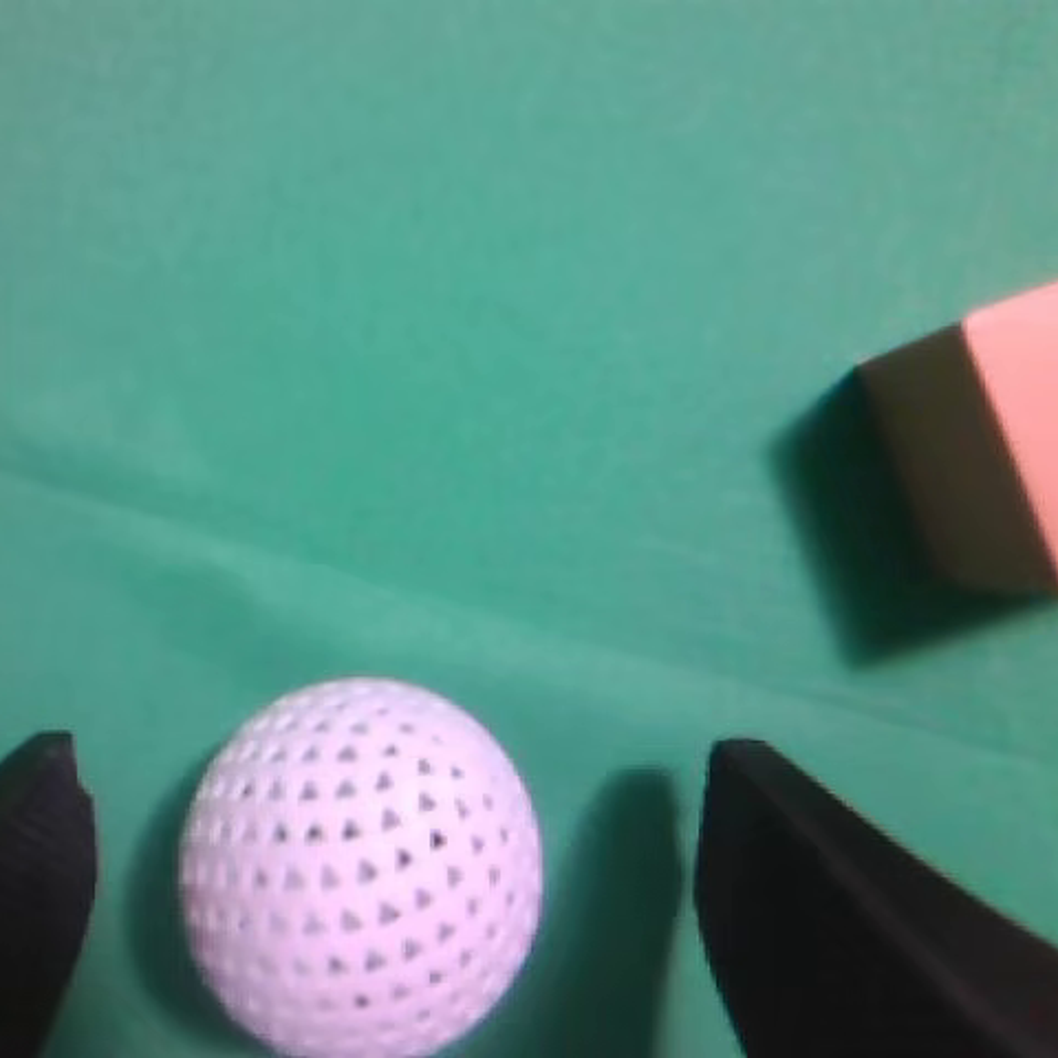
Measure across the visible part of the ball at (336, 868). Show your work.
True size ≈ 4.0 cm
Edges: (181, 868), (541, 868)
Size in the image = 541 - 181 = 360 px
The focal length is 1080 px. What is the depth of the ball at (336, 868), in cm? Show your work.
Depth = focal length · true size / size in the image = 1080 · 4.0 / 360 = 12.0 cm
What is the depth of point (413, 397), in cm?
15.0
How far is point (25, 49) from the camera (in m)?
0.155
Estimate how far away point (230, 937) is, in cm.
11.4
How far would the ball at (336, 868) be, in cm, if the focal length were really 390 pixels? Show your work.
Depth = focal length · true size / size in the image = 390 · 4.0 / 360 = 4.3 cm
